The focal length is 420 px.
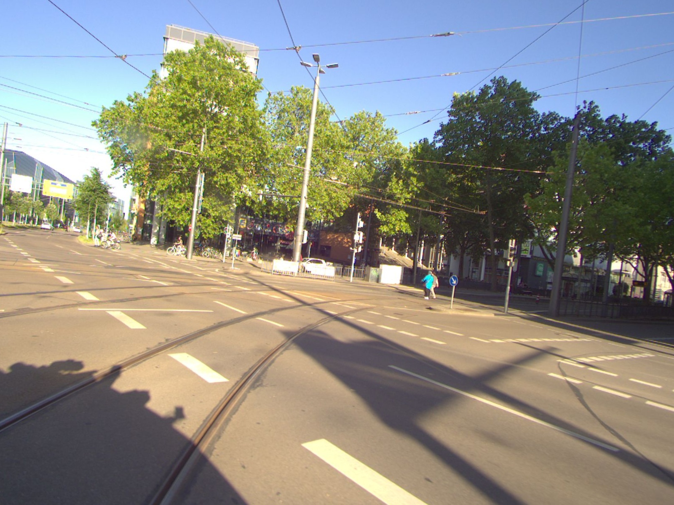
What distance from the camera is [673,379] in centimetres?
926

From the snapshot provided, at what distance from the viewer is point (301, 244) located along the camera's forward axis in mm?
28358

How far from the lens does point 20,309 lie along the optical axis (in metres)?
6.81

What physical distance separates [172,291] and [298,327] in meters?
5.21

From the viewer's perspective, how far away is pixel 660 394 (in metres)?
7.34

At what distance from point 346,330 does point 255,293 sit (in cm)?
619

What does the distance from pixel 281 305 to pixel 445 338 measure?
465cm

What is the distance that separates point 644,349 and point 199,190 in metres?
33.8

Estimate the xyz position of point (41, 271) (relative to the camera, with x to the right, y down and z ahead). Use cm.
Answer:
(-944, 58, 1287)

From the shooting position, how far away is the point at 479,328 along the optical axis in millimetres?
13048

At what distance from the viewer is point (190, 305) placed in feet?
32.0

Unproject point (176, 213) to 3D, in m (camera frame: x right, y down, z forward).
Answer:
(-15.54, -3.60, 39.77)

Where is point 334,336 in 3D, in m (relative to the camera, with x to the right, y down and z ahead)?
(-0.05, 1.60, 8.12)

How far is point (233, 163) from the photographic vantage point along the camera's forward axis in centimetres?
3939

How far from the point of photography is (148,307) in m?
8.72

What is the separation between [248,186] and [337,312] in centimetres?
3106

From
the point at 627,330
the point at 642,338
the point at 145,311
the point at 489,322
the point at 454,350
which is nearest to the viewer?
the point at 145,311

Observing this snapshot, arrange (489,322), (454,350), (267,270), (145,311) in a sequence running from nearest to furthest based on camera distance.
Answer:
1. (145,311)
2. (454,350)
3. (489,322)
4. (267,270)

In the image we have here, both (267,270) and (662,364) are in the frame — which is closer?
(662,364)

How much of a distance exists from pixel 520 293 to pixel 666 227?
15.4 metres

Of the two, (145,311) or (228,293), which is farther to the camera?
(228,293)

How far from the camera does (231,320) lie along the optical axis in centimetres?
862

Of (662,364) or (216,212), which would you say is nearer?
(662,364)
